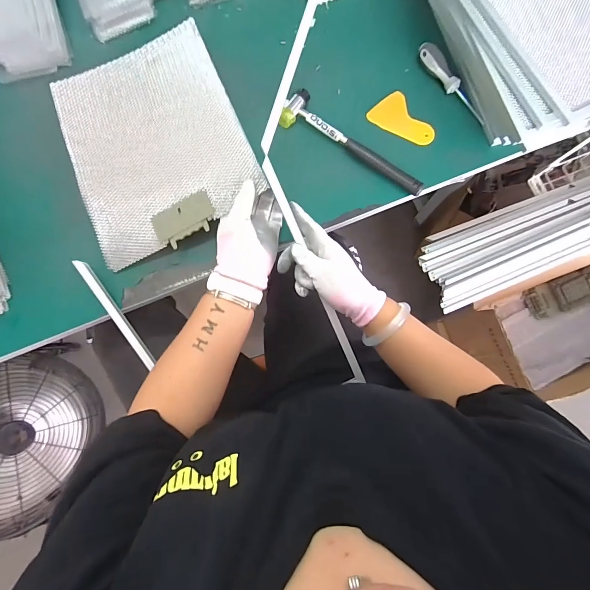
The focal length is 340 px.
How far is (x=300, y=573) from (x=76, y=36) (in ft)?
2.506

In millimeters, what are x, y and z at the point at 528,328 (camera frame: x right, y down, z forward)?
(627, 91, 905)

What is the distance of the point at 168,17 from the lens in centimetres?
55.5

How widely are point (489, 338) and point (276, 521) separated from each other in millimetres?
747

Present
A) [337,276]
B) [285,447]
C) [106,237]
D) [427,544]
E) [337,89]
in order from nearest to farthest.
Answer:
[427,544] → [285,447] → [337,276] → [106,237] → [337,89]

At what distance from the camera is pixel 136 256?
473 mm

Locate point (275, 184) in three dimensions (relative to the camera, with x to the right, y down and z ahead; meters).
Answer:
(-0.026, -0.144, 0.438)

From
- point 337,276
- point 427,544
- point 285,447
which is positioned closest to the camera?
point 427,544

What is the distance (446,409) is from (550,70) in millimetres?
470

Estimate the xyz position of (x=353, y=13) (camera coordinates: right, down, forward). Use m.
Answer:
(0.098, -0.474, 0.567)

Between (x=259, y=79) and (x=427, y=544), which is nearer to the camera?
(x=427, y=544)

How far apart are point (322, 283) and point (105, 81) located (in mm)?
462

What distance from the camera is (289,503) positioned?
250 millimetres

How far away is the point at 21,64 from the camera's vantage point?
1.698 ft

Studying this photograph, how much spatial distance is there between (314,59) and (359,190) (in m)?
0.234

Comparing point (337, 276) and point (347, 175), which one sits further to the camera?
point (347, 175)

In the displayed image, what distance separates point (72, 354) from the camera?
1.151m

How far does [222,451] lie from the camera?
299 millimetres

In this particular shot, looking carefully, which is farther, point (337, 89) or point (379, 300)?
point (337, 89)

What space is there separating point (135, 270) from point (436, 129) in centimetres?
50.6

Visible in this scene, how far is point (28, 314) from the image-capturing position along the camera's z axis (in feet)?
1.902

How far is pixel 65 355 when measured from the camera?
45.07 inches

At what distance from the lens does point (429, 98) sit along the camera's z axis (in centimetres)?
53.7
